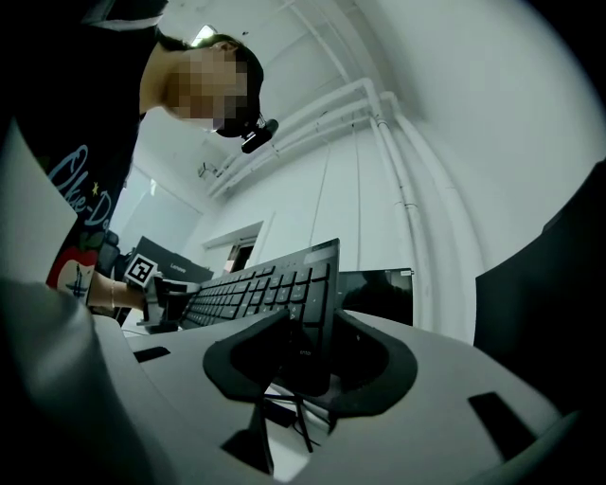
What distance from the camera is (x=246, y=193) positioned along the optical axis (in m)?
2.258

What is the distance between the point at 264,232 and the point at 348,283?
992 mm

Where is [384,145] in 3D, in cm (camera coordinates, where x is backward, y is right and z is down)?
(-80.6, 52.3, -66.3)

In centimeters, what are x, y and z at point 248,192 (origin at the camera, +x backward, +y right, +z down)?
(-220.1, -100.0, -81.2)

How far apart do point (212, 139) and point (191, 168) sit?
0.800m

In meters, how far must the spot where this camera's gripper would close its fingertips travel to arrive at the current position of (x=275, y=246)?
0.976

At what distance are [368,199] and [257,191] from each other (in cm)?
168.7

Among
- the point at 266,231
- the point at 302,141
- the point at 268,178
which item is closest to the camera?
the point at 266,231

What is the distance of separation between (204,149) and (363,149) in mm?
3614

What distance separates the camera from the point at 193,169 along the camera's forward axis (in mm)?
2444

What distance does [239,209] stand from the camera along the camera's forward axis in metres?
2.040

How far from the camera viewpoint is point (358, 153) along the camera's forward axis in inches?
41.67

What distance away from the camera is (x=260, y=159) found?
71.64 inches

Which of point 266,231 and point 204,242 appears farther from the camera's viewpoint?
point 204,242

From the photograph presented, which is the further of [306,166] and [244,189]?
[244,189]

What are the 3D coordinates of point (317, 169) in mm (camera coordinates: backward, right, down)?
(-1286, 85, -698)

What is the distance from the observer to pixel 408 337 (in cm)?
5.7

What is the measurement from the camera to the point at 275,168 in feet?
6.908

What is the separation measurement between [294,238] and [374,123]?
125.8cm

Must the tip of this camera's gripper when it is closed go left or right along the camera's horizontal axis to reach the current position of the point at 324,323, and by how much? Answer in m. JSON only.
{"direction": "right", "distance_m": 0.019}

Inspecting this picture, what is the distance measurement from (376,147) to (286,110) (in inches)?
70.06

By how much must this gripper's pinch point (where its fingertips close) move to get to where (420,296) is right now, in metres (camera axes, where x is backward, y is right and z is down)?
(-0.261, 0.361, 0.119)

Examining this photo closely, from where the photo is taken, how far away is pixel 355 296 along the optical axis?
0.333 m

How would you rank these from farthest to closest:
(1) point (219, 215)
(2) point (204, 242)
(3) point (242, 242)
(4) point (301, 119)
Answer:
1. (1) point (219, 215)
2. (2) point (204, 242)
3. (3) point (242, 242)
4. (4) point (301, 119)

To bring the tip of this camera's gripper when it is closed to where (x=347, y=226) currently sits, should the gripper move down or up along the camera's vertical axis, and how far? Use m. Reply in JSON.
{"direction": "up", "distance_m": 0.134}

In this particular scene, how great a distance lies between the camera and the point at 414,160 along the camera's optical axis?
0.697 meters
